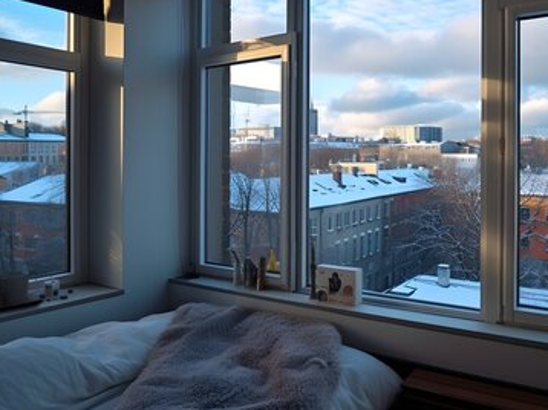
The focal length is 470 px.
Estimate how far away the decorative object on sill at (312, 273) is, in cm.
237.7
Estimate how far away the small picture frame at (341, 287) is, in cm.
229.3
